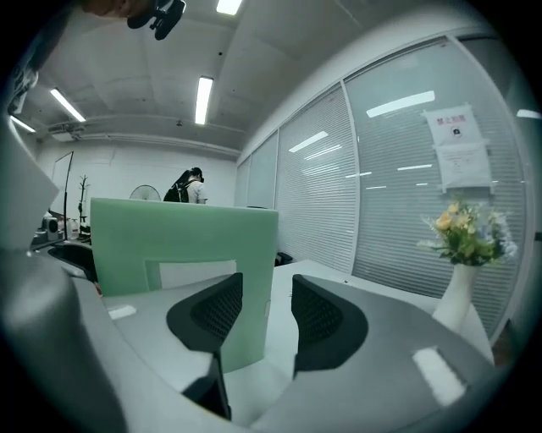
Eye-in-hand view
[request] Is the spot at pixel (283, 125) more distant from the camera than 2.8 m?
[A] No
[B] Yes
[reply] [A] No
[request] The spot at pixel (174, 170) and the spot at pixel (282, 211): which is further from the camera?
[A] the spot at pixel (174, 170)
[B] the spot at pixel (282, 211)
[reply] [A] the spot at pixel (174, 170)
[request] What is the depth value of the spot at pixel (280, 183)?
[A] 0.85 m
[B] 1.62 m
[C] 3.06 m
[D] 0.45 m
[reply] [B] 1.62 m
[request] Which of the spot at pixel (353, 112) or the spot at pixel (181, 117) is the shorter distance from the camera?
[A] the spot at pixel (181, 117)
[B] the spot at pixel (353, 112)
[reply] [B] the spot at pixel (353, 112)
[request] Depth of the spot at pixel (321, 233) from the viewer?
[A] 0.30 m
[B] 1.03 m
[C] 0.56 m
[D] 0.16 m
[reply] [B] 1.03 m
